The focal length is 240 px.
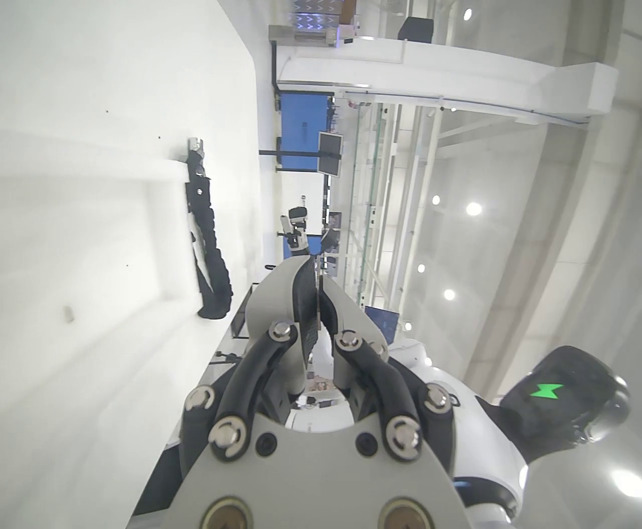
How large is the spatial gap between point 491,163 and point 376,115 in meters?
2.52

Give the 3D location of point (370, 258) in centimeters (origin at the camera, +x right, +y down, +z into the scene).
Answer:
(149.8, -33.3, 629.2)

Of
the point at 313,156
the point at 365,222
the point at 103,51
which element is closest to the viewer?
the point at 103,51

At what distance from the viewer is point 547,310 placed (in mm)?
3730

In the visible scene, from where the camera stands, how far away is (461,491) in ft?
1.20

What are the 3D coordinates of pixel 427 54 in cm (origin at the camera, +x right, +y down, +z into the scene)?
(164.9, -314.6, 327.0)

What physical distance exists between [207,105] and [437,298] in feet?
19.51

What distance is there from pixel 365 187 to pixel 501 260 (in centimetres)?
318.3

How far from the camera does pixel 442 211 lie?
5008mm

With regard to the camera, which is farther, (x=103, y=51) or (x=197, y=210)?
(x=197, y=210)

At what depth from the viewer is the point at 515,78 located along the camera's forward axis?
3.12m

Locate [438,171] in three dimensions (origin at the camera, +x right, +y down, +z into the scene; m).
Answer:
(2.618, -2.108, 4.939)

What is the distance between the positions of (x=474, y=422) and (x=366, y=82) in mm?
4551

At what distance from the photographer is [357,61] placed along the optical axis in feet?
11.58

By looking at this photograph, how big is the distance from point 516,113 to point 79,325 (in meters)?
5.14

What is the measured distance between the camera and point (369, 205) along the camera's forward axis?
5808 mm

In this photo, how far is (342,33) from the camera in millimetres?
3389

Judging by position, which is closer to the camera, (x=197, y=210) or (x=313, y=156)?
(x=197, y=210)

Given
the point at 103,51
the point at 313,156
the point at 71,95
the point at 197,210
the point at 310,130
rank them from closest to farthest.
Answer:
the point at 71,95, the point at 103,51, the point at 197,210, the point at 313,156, the point at 310,130

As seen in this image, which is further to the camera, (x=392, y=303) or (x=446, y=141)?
(x=392, y=303)

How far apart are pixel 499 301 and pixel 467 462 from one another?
16.924 ft

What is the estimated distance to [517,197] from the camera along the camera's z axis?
12.648 ft

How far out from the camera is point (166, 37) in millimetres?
260
